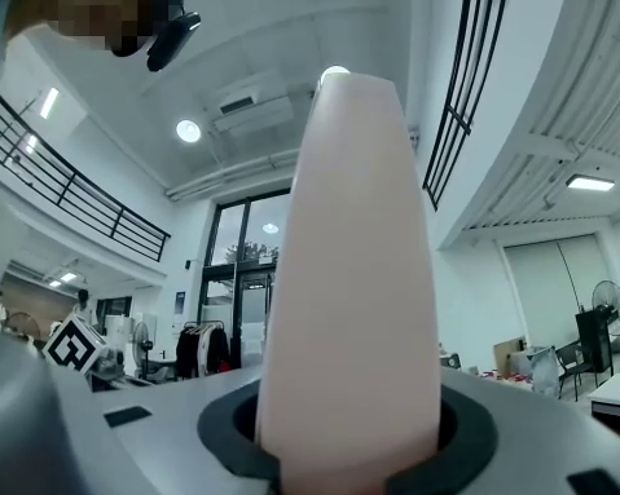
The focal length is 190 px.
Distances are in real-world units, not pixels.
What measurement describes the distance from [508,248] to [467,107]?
8.232ft

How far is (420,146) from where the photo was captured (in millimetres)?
3395

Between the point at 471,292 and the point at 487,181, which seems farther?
the point at 471,292

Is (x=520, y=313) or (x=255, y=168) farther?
(x=255, y=168)

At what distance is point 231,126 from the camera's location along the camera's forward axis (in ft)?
12.417

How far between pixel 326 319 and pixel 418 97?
438.3cm

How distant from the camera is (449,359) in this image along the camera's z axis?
1.404 m

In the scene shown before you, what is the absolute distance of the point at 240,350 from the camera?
130.49 inches

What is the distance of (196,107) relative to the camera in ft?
12.122

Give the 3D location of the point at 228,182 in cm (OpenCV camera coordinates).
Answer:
(-203.0, -158.9, 473.2)

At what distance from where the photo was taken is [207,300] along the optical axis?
398.9 cm

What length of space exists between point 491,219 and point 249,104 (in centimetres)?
443.1

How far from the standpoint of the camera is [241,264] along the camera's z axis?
13.112 ft

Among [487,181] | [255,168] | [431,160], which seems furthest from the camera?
[255,168]

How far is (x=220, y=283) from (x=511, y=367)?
17.636ft

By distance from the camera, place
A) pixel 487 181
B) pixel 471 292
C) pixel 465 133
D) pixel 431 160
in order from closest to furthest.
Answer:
pixel 487 181, pixel 465 133, pixel 471 292, pixel 431 160

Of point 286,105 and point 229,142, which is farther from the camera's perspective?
point 229,142

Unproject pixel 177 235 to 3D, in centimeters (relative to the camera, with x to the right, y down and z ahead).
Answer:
(-334.7, -32.8, 467.7)

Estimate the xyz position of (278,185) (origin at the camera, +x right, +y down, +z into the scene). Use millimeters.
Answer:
(-742, -1443, 4561)

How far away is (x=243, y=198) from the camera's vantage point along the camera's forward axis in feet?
16.126

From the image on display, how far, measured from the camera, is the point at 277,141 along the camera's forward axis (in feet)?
14.962

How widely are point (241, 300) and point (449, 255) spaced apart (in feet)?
12.612

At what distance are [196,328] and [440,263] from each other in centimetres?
438.7
